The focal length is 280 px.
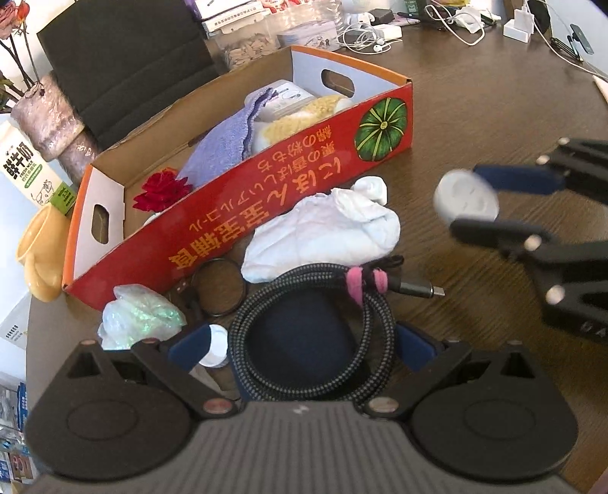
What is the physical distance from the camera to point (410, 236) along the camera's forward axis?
0.647 feet

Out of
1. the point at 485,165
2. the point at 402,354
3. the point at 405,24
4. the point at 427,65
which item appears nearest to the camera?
the point at 402,354

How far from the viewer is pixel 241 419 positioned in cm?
5.5

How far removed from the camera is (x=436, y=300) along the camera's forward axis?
167mm

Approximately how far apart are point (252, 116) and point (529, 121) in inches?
12.87

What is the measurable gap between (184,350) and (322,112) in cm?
20.3

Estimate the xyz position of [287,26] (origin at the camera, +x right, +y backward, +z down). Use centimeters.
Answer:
(-2.9, -45.1, -47.2)

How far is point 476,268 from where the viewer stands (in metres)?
0.170

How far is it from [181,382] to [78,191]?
58.1 cm

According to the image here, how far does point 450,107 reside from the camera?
274 millimetres

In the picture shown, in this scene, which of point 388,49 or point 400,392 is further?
point 388,49

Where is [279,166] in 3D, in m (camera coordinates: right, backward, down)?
(-0.015, -0.192, -0.061)

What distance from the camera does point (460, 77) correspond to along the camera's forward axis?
1.025 feet

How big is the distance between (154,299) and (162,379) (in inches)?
5.05

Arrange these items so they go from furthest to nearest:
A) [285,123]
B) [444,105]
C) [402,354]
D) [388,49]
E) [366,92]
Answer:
[388,49] > [444,105] > [366,92] > [285,123] > [402,354]

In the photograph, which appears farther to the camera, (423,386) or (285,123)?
(285,123)

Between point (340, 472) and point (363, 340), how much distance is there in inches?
3.84

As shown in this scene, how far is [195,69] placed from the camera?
1.301 ft

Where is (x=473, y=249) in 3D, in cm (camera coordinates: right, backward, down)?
(12.4, -17.8, -0.3)

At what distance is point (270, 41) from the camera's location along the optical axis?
0.413 m

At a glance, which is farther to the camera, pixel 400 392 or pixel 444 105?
pixel 444 105

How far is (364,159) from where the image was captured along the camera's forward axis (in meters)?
0.229

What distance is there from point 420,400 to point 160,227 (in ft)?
0.589
